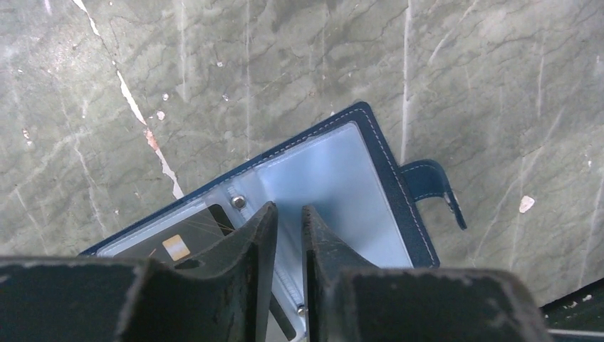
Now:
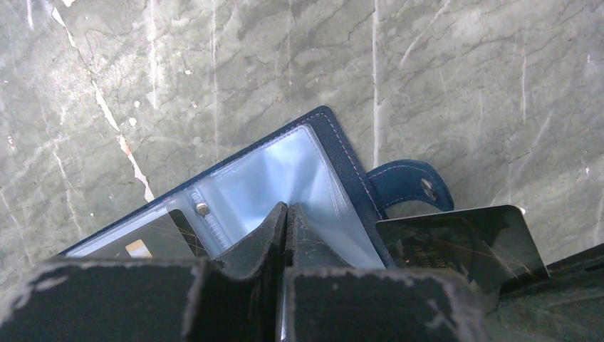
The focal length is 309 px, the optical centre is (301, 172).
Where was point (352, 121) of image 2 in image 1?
[382, 116]
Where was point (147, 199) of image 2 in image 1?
[176, 195]
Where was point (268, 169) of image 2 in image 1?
[302, 164]
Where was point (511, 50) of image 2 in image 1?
[530, 50]
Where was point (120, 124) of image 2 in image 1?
[147, 117]
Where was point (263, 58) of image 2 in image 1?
[297, 51]
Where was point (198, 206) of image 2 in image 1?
[234, 200]
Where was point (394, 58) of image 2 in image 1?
[424, 55]
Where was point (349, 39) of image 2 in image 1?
[382, 35]
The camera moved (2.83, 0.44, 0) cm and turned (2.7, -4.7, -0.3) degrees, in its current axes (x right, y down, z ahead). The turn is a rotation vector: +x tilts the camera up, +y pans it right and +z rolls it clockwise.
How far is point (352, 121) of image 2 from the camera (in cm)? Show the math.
Same point in image 1: (382, 116)
Lens distortion: small
With the camera's turn undone = (382, 116) rotated by (-2.7, 4.7, 0.3) degrees = (409, 130)
Shift in x = 409 - 352 = 57 px
Pixels from centre = 409 - 301 = 108 px
Depth = (focal length * move right - pixels from centre * move ahead) / shift = (309 * 2.83 - 108 * 0) / 57 = (874.47 - 0) / 57 = 874.47 / 57 = 15.3 cm
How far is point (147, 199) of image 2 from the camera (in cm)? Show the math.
Same point in image 1: (176, 195)
Lens distortion: small
With the camera's turn undone = (176, 195) rotated by (-2.7, 4.7, 0.3) degrees = (204, 208)
Shift in x = 204 - 147 = 57 px
Pixels from centre = 204 - 301 = -97 px
Depth = (focal length * move right - pixels from centre * move ahead) / shift = (309 * 2.83 - (-97) * 0) / 57 = (874.47 - 0) / 57 = 874.47 / 57 = 15.3 cm
